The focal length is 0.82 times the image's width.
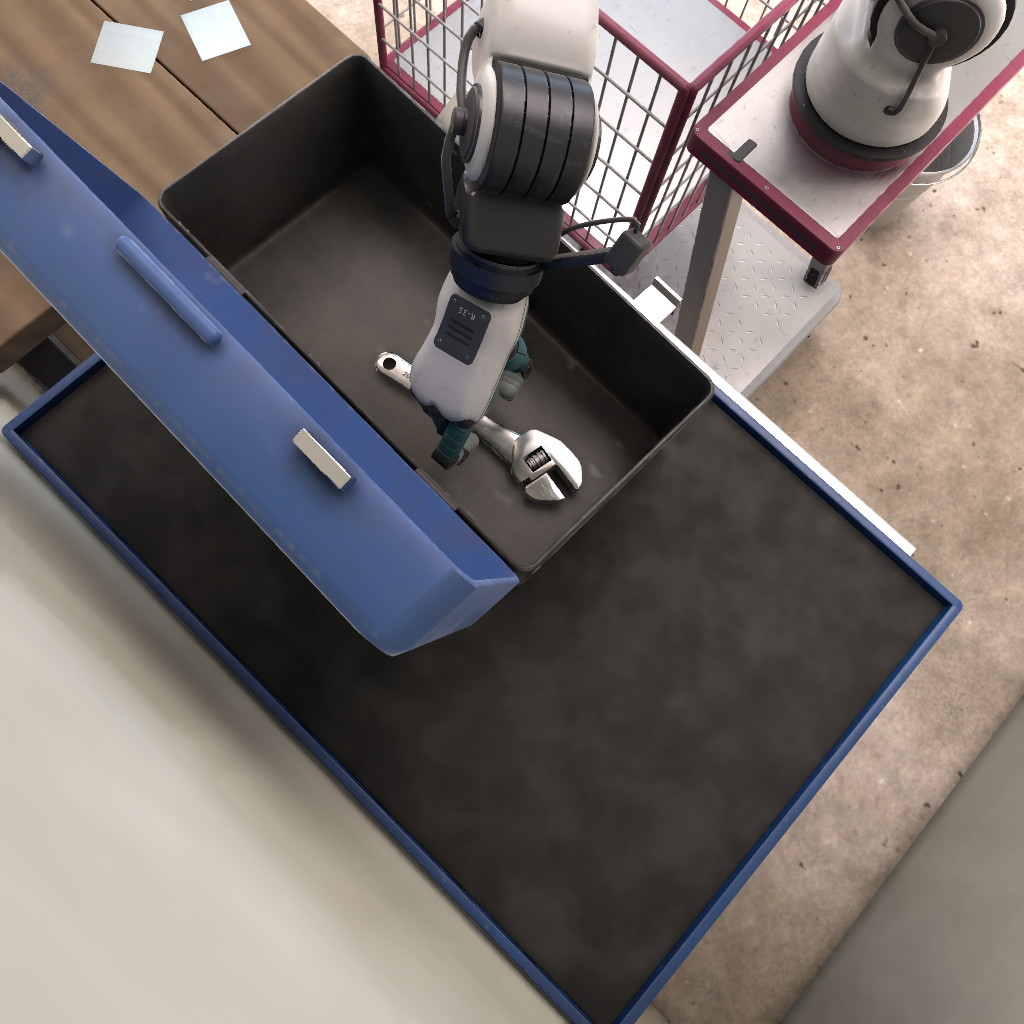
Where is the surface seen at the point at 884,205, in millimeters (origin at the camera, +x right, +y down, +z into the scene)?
(416, -342, 946)

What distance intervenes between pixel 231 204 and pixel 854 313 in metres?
1.561

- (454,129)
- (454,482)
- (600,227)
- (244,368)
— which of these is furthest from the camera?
(600,227)

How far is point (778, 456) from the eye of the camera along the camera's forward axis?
74.9 cm

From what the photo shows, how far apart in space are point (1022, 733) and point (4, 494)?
1718 millimetres

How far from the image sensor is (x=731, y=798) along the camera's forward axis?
0.675 meters

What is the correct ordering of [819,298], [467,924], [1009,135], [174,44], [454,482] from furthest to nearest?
[1009,135] > [819,298] > [174,44] > [454,482] > [467,924]

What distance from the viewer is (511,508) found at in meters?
0.717

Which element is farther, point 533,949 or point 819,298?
point 819,298

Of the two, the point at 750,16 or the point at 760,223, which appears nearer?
the point at 760,223

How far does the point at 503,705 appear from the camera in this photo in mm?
680

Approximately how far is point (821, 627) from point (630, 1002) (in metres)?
0.330

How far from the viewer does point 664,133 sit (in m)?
0.990

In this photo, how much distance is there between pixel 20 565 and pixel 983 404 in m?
1.942

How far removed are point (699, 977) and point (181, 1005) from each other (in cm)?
156.8

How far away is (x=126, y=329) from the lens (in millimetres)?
400

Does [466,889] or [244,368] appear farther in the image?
[466,889]

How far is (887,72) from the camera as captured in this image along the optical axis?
0.842 m

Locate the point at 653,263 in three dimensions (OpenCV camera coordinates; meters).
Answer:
(0.286, -0.502, 1.710)

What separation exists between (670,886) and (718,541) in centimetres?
28.0

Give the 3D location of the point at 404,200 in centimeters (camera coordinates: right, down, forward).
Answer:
(-9.9, -28.8, 78.3)

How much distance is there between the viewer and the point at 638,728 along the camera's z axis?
683 millimetres

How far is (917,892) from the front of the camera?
1.478 m
